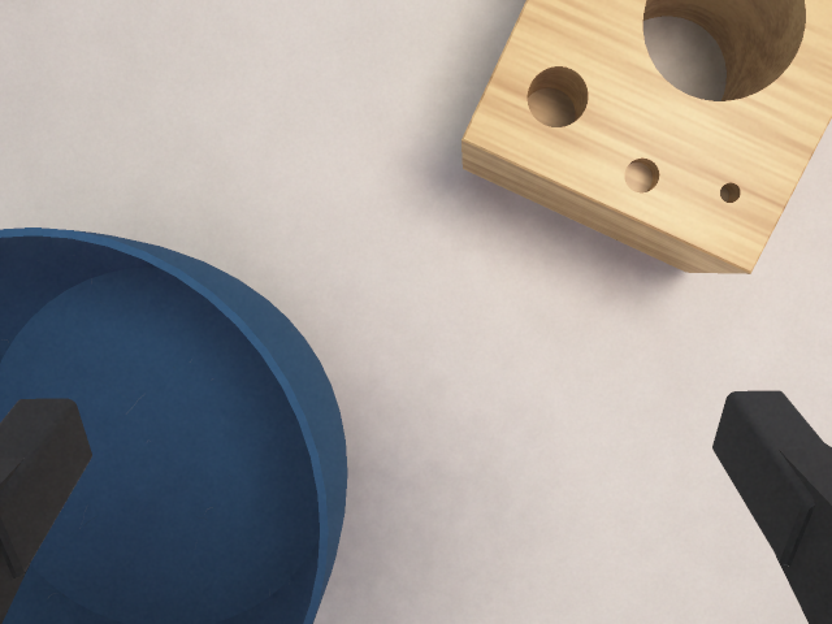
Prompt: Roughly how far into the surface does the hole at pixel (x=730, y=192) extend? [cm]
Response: 0.7

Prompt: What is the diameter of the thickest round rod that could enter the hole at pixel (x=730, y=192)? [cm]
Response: 0.5

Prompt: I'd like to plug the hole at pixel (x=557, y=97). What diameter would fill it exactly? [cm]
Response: 1.4

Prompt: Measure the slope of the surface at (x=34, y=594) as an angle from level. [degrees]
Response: 76

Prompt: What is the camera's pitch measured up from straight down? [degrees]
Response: 6

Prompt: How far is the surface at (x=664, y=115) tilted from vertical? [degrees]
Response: 90

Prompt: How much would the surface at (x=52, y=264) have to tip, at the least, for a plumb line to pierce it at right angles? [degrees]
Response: 81

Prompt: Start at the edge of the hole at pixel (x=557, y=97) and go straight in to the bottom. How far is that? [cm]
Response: 1.9

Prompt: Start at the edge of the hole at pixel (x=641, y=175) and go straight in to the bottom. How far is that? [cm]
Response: 0.6

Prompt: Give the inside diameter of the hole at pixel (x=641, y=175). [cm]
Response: 0.8

